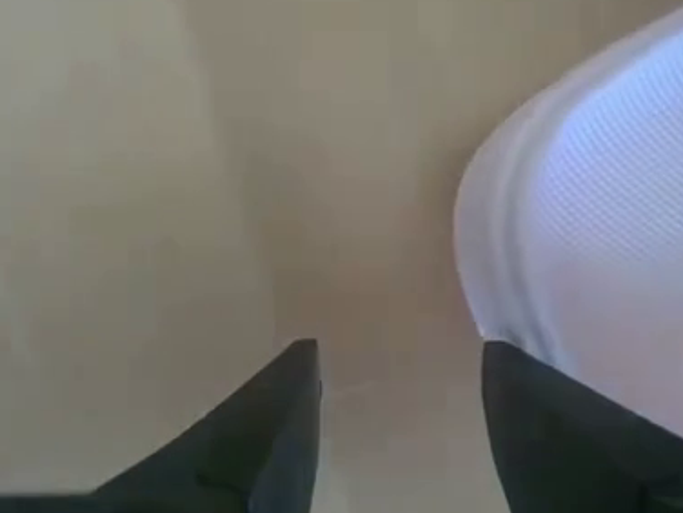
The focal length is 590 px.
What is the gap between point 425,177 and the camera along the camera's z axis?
0.125m

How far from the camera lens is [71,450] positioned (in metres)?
0.120

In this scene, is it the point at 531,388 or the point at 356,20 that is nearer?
the point at 531,388

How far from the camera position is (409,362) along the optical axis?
0.128 meters

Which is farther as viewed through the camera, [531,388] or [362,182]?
[362,182]

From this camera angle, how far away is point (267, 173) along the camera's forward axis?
12.1 cm

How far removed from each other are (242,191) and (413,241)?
0.121ft

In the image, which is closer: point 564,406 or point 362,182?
point 564,406

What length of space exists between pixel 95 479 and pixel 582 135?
12.0 cm

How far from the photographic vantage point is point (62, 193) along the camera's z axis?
0.382 feet

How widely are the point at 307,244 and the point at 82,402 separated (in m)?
0.056

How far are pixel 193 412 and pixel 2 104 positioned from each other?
70mm

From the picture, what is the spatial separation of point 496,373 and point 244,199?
2.37 inches

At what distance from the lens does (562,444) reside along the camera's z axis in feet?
0.236

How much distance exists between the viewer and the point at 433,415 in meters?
0.129

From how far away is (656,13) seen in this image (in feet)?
0.425

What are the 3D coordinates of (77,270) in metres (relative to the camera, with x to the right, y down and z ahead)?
(-0.052, 0.003, 0.118)

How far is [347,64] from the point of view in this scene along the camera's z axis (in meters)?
0.122

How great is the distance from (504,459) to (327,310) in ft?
0.158

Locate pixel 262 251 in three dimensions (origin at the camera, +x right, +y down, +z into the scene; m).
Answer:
(-0.016, -0.001, 0.122)

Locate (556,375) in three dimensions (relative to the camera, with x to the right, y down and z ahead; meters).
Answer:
(0.032, 0.018, 0.086)
